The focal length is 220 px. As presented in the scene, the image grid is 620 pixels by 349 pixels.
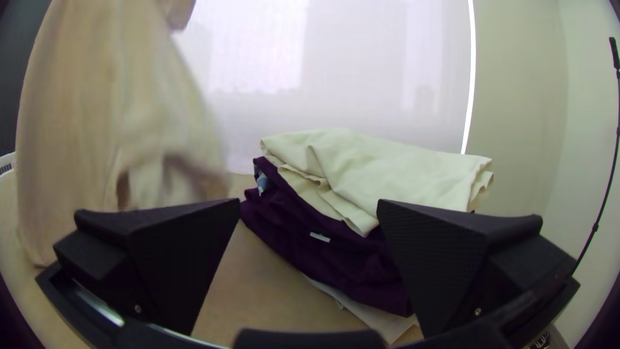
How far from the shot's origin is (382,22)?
585mm

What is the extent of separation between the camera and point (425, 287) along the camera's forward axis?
60 mm

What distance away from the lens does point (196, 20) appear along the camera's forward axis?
1.913 ft

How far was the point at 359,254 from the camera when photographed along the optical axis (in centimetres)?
18.8

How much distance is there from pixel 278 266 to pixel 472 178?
9.60 inches

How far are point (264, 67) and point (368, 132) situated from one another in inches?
14.57

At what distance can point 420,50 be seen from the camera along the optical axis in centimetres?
60.1

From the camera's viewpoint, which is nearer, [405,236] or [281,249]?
[405,236]

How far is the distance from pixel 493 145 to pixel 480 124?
4.87 inches

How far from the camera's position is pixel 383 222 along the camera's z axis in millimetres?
97

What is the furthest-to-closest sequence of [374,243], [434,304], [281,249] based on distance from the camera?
[281,249] > [374,243] > [434,304]

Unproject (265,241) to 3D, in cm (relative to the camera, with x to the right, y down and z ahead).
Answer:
(-6.4, 13.3, 29.2)

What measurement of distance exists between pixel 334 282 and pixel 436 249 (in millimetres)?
170

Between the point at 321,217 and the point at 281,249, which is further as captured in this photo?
the point at 281,249

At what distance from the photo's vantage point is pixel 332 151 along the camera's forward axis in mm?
279

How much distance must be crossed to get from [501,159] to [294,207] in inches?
34.15

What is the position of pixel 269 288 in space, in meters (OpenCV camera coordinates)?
(-0.046, 0.159, 0.213)

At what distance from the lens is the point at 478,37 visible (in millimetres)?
572

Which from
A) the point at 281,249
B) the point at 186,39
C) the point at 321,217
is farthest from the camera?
the point at 186,39

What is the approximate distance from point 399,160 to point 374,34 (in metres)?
0.51

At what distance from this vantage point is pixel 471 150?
0.67 meters

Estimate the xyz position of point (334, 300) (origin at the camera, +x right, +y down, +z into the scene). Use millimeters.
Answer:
(26, 168, 203)

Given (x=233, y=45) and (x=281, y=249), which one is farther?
(x=233, y=45)
